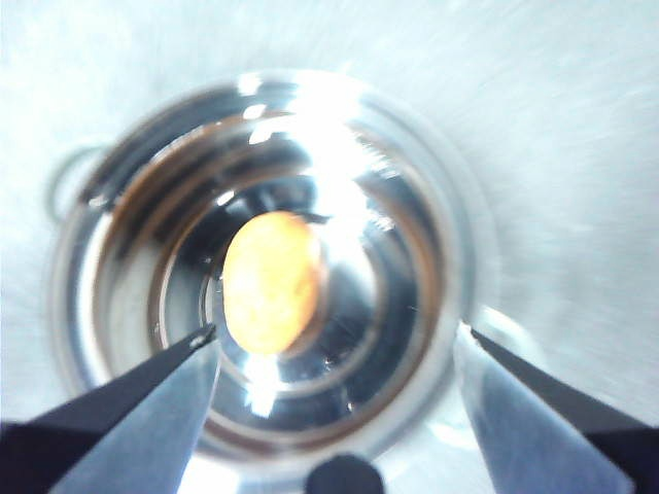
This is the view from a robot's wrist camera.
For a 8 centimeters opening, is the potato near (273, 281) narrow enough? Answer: yep
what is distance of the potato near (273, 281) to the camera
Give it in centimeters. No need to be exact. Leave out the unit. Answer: 27
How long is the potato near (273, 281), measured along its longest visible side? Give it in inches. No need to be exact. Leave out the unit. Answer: 3
